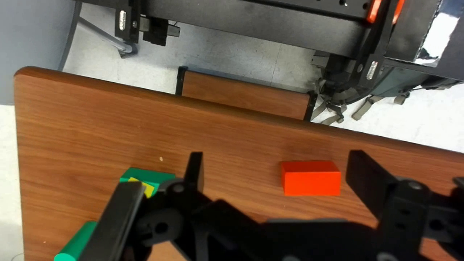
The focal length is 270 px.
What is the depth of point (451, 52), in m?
0.309
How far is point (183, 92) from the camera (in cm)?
108.8
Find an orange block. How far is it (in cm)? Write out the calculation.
Position in the image: (311, 178)
Endpoints: (281, 178), (340, 178)
Apparent span = 340 - 281 = 59 px
Physical span ~ 6.6 cm
Depth = focal length * physical span / apparent span = 270 * 6.6 / 59 = 30.2 cm
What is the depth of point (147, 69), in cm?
111.1
